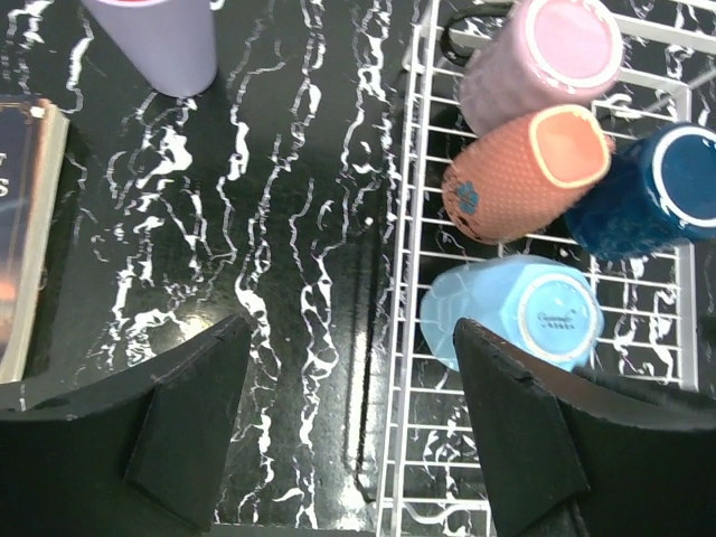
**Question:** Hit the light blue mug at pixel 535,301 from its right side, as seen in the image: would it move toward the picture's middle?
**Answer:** Yes.

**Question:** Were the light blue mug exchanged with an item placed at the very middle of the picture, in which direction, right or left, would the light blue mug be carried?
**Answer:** Left.

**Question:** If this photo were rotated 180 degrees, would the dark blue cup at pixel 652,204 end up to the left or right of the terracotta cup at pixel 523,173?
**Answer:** Left.

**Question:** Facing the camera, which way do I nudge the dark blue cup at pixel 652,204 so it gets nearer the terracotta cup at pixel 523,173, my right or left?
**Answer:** Right.

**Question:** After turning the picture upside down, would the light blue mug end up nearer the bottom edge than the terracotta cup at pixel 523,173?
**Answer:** No.

